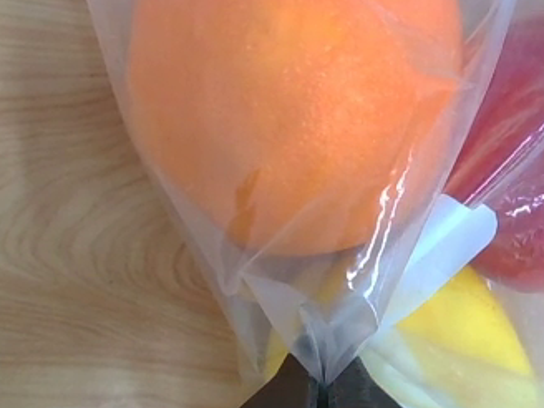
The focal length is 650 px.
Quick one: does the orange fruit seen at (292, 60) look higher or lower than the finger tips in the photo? Higher.
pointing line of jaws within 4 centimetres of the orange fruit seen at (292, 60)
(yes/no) No.
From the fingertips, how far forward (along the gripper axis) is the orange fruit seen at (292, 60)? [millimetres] 26
